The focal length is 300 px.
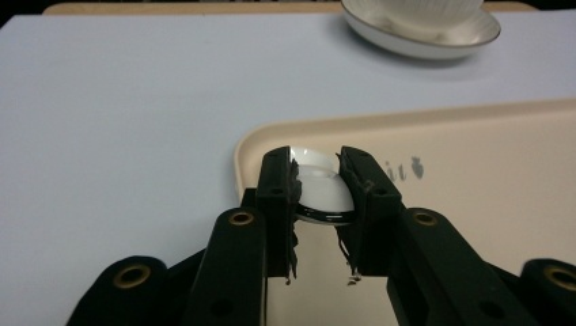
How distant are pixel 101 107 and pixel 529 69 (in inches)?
17.22

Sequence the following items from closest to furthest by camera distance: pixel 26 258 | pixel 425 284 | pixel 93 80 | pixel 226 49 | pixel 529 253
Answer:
pixel 425 284, pixel 26 258, pixel 529 253, pixel 93 80, pixel 226 49

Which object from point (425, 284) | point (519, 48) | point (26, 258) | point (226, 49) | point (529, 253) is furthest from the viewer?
point (519, 48)

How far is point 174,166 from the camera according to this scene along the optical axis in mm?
195

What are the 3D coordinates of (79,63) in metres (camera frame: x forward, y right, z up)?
(0.268, -0.191, 0.092)

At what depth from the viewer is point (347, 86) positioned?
0.909 feet

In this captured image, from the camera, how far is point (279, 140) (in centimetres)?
21.1

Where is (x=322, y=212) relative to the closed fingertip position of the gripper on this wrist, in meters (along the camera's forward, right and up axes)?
(-0.029, 0.000, -0.007)

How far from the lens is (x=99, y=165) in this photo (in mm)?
190

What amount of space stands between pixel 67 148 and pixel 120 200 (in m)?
0.064

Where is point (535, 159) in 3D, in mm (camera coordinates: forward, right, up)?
(224, 190, 3)

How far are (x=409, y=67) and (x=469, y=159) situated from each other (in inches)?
5.44

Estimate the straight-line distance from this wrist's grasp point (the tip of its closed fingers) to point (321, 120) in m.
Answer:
0.110

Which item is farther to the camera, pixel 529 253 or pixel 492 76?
pixel 492 76

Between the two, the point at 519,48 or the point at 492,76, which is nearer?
the point at 492,76

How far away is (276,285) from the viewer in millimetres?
143

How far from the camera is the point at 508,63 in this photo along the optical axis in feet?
1.114

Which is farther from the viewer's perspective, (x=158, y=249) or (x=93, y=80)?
(x=93, y=80)

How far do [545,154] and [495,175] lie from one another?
61mm

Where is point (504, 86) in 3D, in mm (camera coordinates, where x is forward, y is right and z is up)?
(303, 224, 80)

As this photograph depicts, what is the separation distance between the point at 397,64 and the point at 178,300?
31.8 centimetres

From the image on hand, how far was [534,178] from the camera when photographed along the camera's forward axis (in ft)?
0.691

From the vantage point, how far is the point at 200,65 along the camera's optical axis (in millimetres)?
281

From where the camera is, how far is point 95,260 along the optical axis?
0.487ft

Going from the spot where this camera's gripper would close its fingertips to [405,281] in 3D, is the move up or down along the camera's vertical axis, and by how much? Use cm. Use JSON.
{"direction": "down", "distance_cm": 2.0}

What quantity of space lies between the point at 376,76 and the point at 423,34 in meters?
0.086

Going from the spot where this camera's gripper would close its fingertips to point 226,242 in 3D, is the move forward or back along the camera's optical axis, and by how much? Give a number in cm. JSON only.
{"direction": "back", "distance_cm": 5.0}
